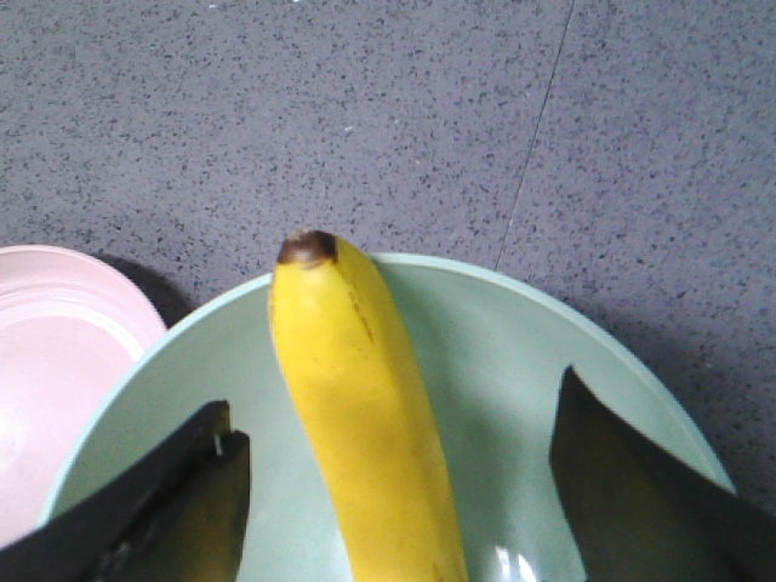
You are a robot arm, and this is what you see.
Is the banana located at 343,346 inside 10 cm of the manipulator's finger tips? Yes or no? yes
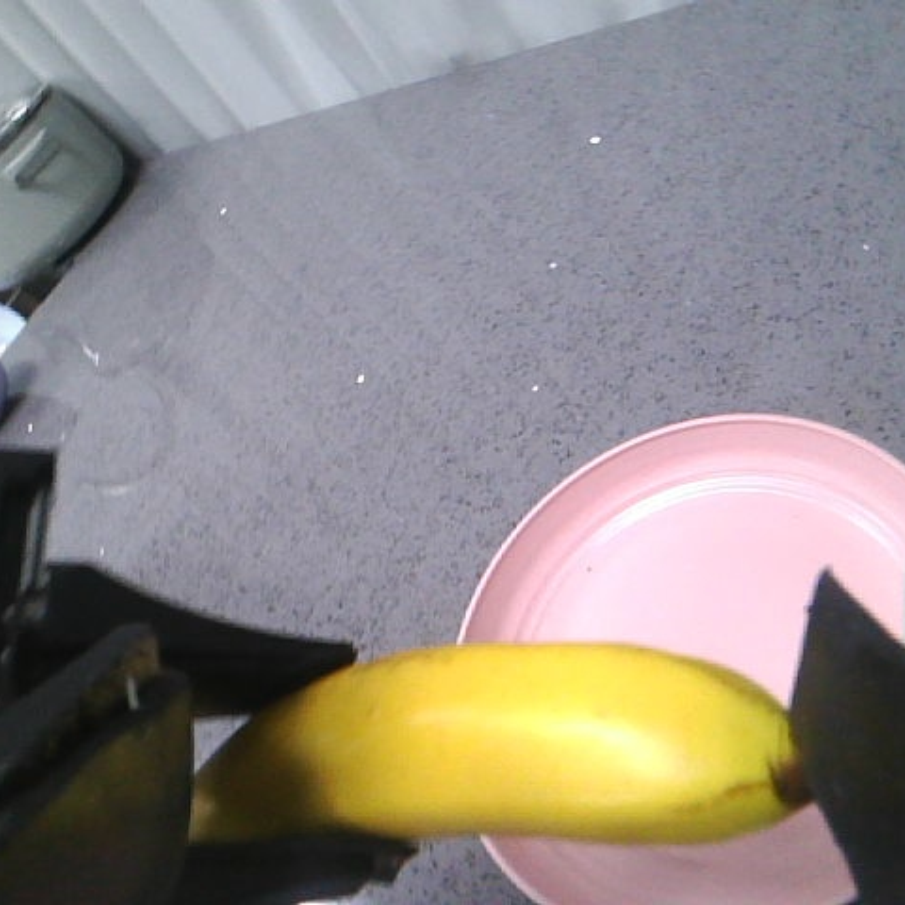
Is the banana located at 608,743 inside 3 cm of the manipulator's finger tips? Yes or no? no
